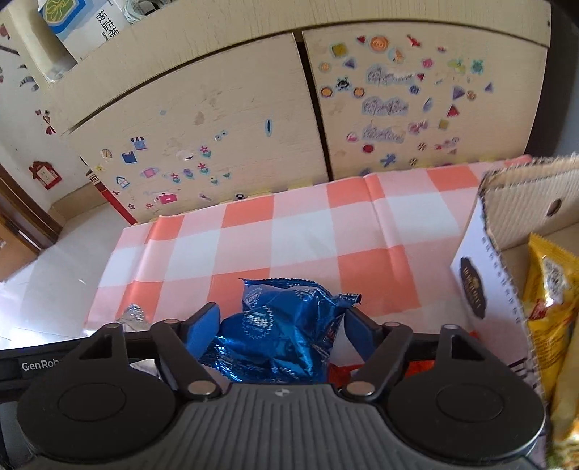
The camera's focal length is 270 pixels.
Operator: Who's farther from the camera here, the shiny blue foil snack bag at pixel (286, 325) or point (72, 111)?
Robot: Point (72, 111)
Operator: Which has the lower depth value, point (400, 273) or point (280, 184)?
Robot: Point (400, 273)
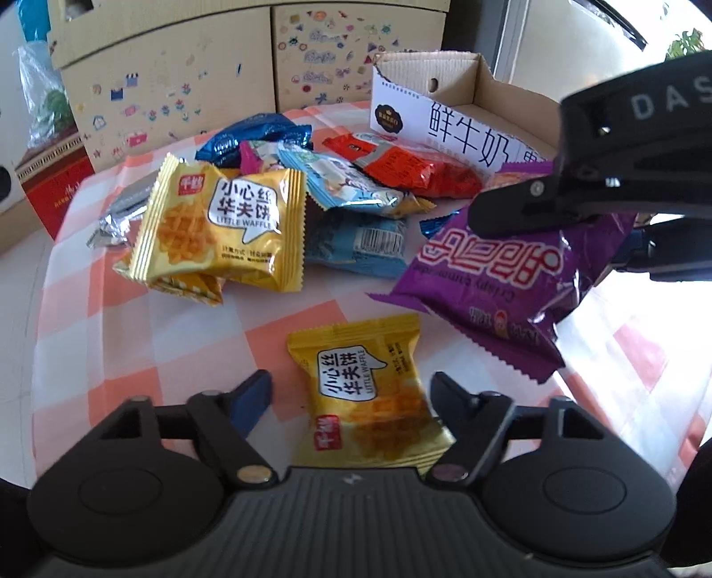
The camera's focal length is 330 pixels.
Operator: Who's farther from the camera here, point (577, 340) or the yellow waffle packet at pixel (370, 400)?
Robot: Point (577, 340)
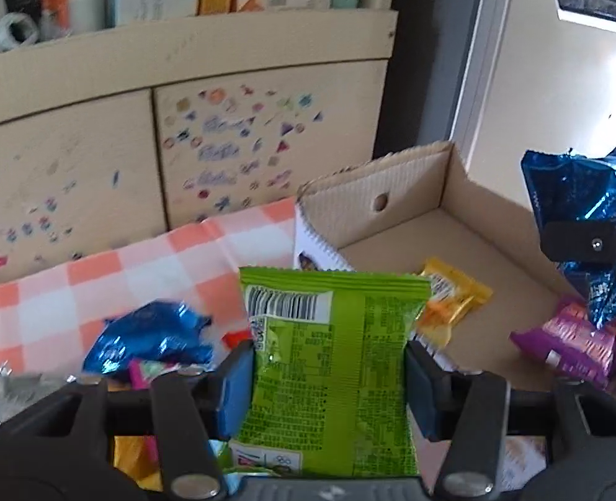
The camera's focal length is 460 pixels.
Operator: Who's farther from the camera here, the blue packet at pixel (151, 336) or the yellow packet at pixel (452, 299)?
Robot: The yellow packet
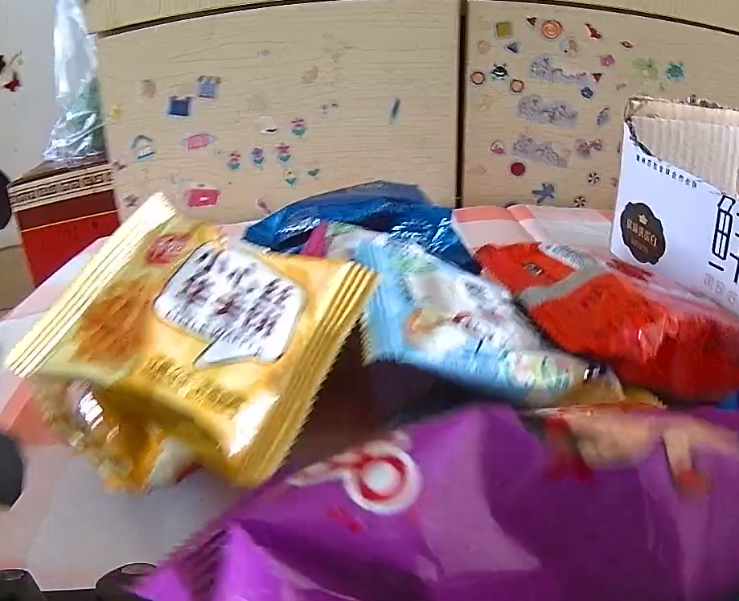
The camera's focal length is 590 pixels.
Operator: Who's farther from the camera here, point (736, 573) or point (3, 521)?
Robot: Point (3, 521)
